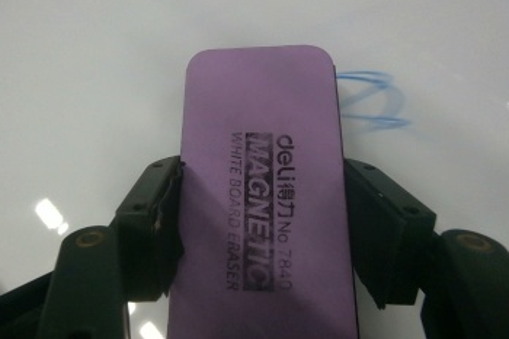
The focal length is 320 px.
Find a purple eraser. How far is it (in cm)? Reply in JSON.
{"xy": [261, 287], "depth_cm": 7.8}
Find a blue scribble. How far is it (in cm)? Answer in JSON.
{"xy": [386, 121], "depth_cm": 12.7}
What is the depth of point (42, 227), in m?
0.129
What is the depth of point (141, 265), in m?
0.070
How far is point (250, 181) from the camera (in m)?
0.085
